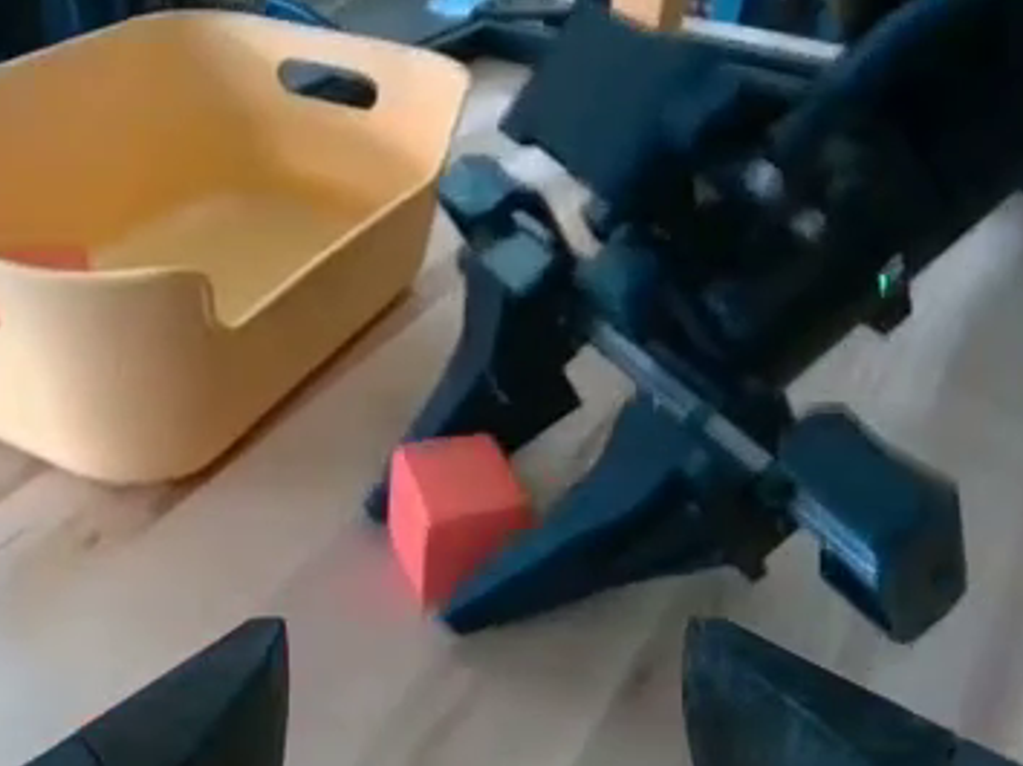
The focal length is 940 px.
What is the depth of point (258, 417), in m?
0.296
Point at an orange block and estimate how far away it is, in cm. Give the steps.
Location: (458, 510)
Edge pixels: (392, 539), (516, 477)
Size in pixels = √((516 − 392)² + (539 − 477)²) = 139 px
Real size ≈ 3.8 cm
Depth = focal length × real size ÷ size in pixels = 940 × 3.8 ÷ 139 = 25.7 cm
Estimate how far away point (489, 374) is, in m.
0.258
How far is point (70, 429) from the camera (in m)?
0.261
